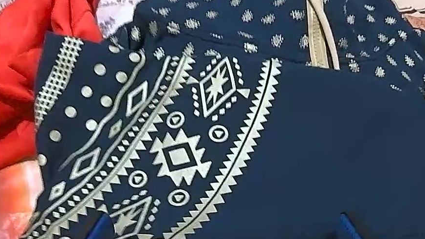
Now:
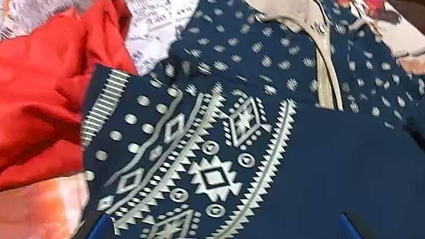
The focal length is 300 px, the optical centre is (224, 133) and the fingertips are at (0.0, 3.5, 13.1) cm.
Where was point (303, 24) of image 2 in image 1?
out of view
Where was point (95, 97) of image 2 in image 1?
[49, 70]
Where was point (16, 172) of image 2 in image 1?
out of view
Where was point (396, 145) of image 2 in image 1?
[405, 112]
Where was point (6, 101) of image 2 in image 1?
out of view
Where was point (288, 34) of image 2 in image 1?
out of view
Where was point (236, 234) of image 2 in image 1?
[199, 229]
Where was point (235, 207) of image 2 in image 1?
[203, 192]
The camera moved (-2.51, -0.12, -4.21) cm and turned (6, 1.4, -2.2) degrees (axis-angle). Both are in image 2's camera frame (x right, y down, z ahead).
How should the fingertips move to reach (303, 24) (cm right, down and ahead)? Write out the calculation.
Match in image 1: out of view, so can't triangulate
Depth ~ 28.5 cm
Right of the camera ~ 8.0 cm
Down from the camera ~ -11.1 cm
From the fingertips = (right, down, depth) - fingertips = (8.0, -11.1, 28.5) - (0.0, 3.5, 13.1) = (8.0, -14.6, 15.4) cm
If I closed now, would that point be between the fingertips? no
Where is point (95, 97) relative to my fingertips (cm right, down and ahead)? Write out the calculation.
Match in image 1: (49, 70)
Lens distortion: too large to triangulate
Depth ~ 23.2 cm
Right of the camera ~ -10.7 cm
Down from the camera ~ -3.0 cm
From the fingertips = (right, down, depth) - fingertips = (-10.7, -3.0, 23.2) - (0.0, 3.5, 13.1) = (-10.7, -6.5, 10.1) cm
If I closed now, would that point be between the fingertips? no
